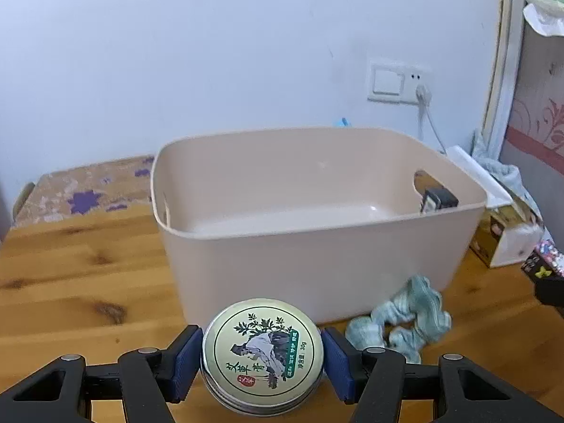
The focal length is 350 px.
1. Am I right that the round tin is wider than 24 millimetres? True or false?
True.
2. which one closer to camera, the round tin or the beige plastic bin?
The round tin.
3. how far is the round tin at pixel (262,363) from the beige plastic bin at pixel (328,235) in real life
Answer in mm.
Approx. 122 millimetres.
